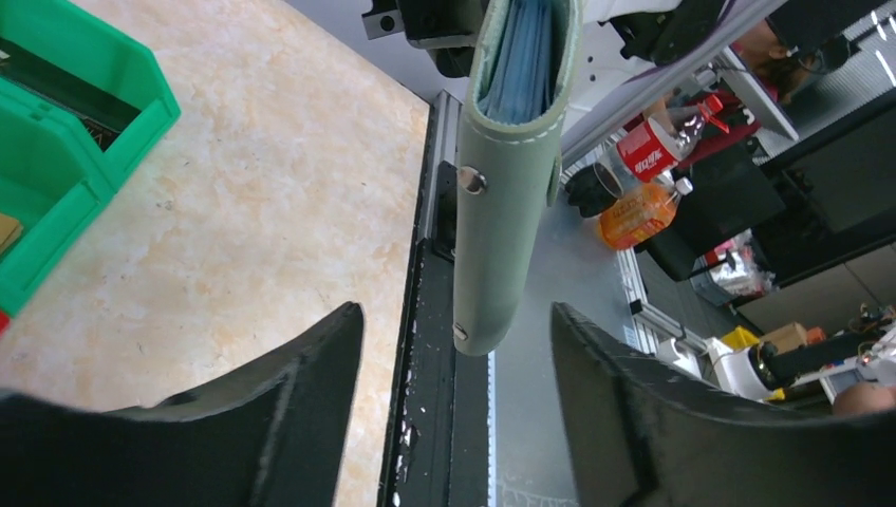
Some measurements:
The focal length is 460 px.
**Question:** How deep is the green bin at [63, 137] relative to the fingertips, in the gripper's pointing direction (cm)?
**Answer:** 18.7 centimetres from the fingertips.

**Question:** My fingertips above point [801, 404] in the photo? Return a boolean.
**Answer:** True.

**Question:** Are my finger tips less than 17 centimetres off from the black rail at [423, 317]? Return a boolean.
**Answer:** False

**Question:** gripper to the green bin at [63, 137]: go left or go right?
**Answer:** For the green bin at [63, 137], it's left.

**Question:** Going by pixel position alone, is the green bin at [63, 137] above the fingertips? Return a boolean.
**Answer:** True.

